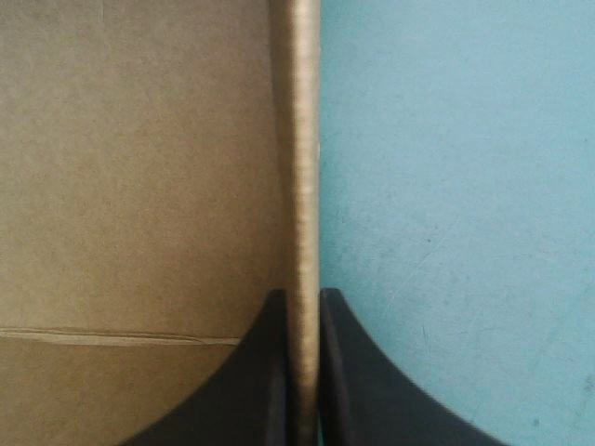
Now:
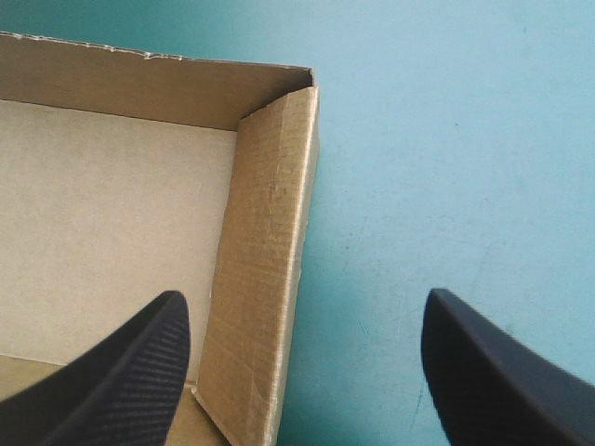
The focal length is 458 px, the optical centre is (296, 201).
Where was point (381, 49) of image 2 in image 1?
[523, 41]
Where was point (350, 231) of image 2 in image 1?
[439, 224]
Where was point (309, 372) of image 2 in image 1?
hidden
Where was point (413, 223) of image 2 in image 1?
[511, 234]
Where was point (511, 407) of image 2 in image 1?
on the gripper
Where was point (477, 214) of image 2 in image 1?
[586, 244]
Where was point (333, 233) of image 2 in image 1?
[418, 221]
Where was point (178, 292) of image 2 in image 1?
on the gripper
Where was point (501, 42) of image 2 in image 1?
out of view
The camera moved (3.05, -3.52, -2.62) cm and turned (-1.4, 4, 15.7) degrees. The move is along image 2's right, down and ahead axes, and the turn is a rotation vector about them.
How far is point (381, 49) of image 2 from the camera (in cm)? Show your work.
Same point in image 1: (523, 41)
Lens distortion: small
With the camera's turn undone = (523, 41) rotated by (1.4, -4, -15.7) degrees = (435, -17)
Disparity in y = -17 - 49 = -66 px
Pixels from centre = -17 - 201 = -218 px
Depth = (focal length * move down - pixels from centre * move ahead) / disparity = (458 * (-3.52) - (-218) * (-2.62)) / (-66) = (-1612.16 - 571.16) / (-66) = -2183.32 / (-66) = 33.1 cm
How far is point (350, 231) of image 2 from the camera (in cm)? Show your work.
Same point in image 1: (439, 224)
Lens distortion: small
With the camera's turn undone = (439, 224) rotated by (1.4, -4, -15.7) degrees = (404, 178)
Disparity in x = 404 - 350 = 54 px
Pixels from centre = 404 - 296 = 108 px
Depth = (focal length * move right - pixels from centre * move ahead) / disparity = (458 * 3.05 - 108 * (-2.62)) / 54 = (1396.9 - (-282.96)) / 54 = 1679.86 / 54 = 31.1 cm
